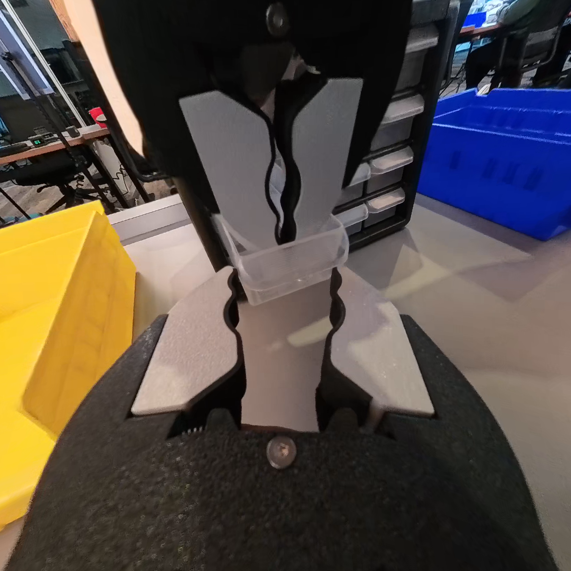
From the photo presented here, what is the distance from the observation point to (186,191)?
0.186 m

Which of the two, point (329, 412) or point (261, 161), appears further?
point (329, 412)

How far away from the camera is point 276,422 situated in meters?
0.186

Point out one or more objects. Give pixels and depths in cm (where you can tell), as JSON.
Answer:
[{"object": "blue bin", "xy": [500, 160], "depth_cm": 27.5}, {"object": "yellow bin", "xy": [62, 309], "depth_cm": 16.3}, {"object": "small clear plastic drawer", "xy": [287, 271]}, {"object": "grey table", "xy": [463, 324], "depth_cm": 22.0}, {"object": "black cabinet", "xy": [398, 197], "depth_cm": 29.5}]

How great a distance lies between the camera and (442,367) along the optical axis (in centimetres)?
7.1

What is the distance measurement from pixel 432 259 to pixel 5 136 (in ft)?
20.185

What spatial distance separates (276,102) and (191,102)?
0.039 metres

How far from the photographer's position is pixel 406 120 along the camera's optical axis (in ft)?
0.814

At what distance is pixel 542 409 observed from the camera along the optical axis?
0.545 feet

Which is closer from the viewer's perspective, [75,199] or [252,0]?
[252,0]

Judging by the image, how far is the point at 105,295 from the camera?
0.235 m

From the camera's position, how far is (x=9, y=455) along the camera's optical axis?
7.78 inches

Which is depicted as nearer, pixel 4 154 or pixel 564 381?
pixel 564 381

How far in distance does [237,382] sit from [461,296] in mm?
258

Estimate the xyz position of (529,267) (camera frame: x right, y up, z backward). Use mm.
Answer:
(260, 19, -255)

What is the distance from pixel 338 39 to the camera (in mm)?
74

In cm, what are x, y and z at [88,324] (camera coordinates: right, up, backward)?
(-15.6, -3.1, -18.9)

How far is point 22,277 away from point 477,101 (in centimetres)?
77.4
